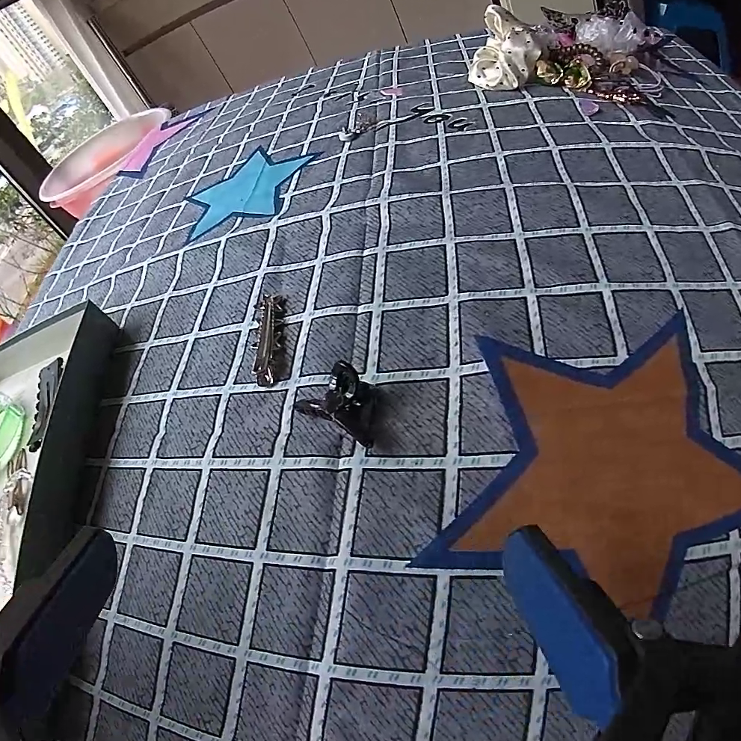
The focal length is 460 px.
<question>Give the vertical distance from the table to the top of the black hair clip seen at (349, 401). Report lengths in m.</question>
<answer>~0.018 m.</answer>
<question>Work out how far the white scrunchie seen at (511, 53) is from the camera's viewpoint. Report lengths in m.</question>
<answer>~0.274 m.</answer>
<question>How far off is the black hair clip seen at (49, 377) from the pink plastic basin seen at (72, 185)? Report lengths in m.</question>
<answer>~1.039 m.</answer>
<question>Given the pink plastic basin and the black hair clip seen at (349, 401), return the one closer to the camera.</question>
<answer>The black hair clip.</answer>
